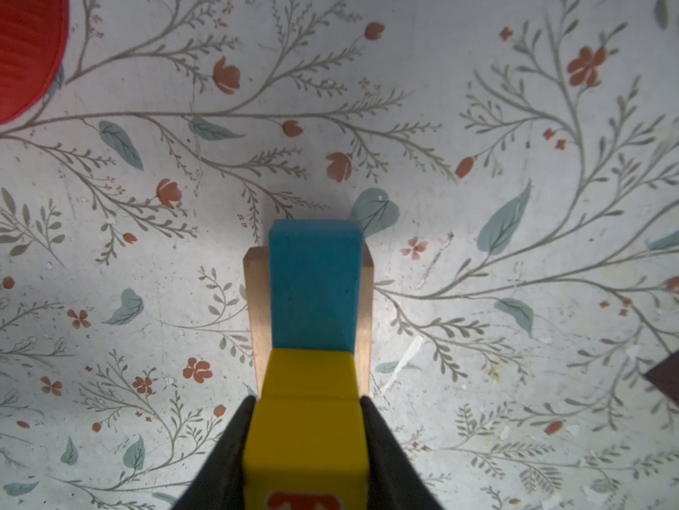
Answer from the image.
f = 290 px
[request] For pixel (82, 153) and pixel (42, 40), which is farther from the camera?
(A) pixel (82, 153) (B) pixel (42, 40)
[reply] (A) pixel (82, 153)
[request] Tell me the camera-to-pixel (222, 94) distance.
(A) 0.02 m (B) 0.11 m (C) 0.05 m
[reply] (B) 0.11 m
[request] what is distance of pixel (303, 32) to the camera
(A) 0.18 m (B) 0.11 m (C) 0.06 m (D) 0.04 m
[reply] (B) 0.11 m
